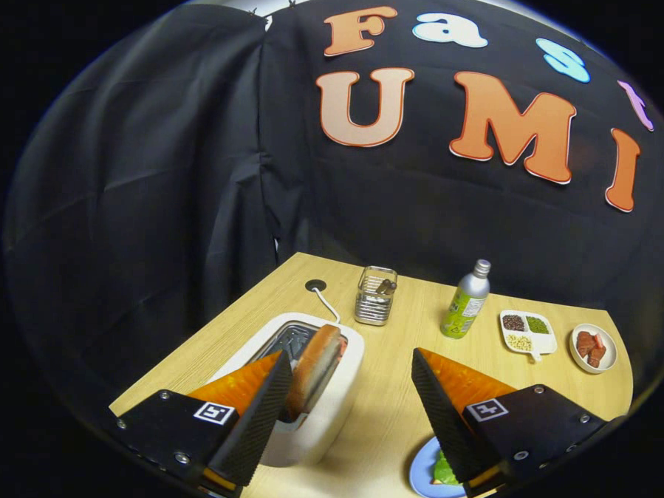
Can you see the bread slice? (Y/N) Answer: Y
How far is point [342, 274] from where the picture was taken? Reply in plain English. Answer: The camera is separated from point [342, 274] by 68.7 centimetres.
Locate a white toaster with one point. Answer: [331, 416]
